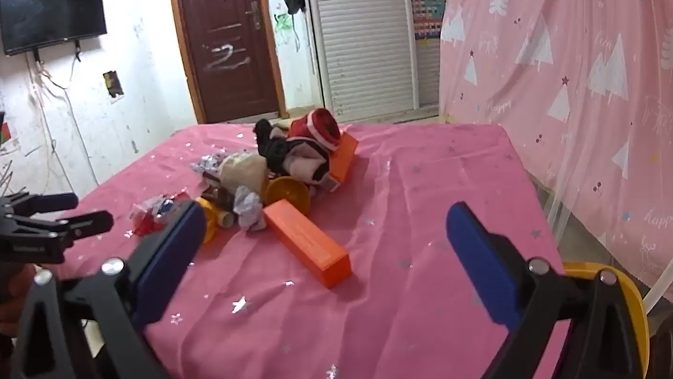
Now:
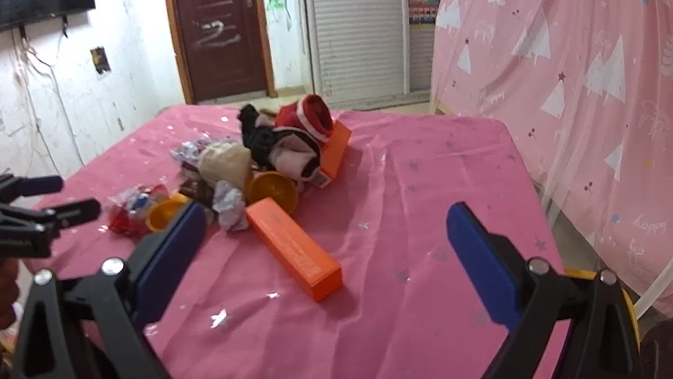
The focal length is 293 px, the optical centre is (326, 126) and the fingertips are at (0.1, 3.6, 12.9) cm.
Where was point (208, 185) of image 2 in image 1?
[228, 192]
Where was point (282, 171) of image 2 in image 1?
[295, 175]
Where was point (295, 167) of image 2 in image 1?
[307, 172]
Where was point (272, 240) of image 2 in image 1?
[288, 235]
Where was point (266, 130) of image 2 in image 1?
[280, 140]
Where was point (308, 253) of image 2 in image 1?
[320, 243]
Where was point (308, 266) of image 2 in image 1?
[319, 254]
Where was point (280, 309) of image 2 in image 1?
[295, 295]
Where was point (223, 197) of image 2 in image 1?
[242, 200]
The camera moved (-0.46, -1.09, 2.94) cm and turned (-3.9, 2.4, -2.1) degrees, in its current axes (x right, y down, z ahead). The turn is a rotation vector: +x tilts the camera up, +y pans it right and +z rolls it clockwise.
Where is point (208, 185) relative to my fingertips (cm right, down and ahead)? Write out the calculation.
Same point in image 1: (228, 192)
Lens distortion: small
With the camera's turn undone = (228, 192) rotated by (3.9, -2.4, 2.1) degrees = (213, 168)
Shift in y = 168 - 185 = -17 px
Pixels from centre = 168 - 126 = 42 px
Depth = (focal length · move down - pixels from centre · move ahead) / shift = (293 · (-1.09) - 42 · 2.94) / (-17) = (-319.37 - 123.48) / (-17) = -442.85 / (-17) = 26.1 cm
Right of the camera ≈ -11.3 cm
Down from the camera ≈ 5.7 cm
Offset = (right, down, depth) - fingertips = (-11.3, 5.7, 26.1) - (0.1, 3.6, 12.9) = (-11.4, 2.1, 13.2) cm
If I closed now, would that point be between the fingertips? no
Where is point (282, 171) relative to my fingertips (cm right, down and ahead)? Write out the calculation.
Same point in image 1: (295, 175)
Lens distortion: small
With the camera's turn undone = (295, 175) rotated by (3.9, -2.4, 2.1) degrees = (281, 154)
Shift in y = 154 - 171 = -17 px
Pixels from centre = 154 - 126 = 28 px
Depth = (focal length · move down - pixels from centre · move ahead) / shift = (293 · (-1.09) - 28 · 2.94) / (-17) = (-319.37 - 82.32) / (-17) = -401.69 / (-17) = 23.6 cm
Right of the camera = (x - centre x) · depth / focal length = (282 - 326) · 23.6 / 293 = -3.5 cm
Down from the camera = (y - centre y) · depth / focal length = (171 - 126) · 23.6 / 293 = 3.6 cm
Offset = (right, down, depth) - fingertips = (-3.5, 3.6, 23.6) - (0.1, 3.6, 12.9) = (-3.6, 0.0, 10.7) cm
If I closed now, would that point be between the fingertips? no
